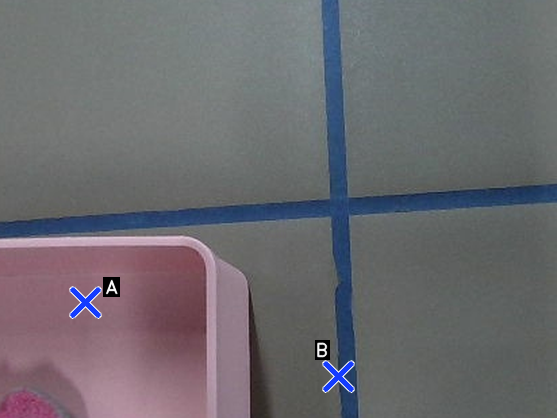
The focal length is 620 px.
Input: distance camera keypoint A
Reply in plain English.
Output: The distance between the lens and keypoint A is 37.7cm.
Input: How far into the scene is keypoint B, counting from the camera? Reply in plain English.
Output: The estimated depth of keypoint B from the camera is 34.9cm.
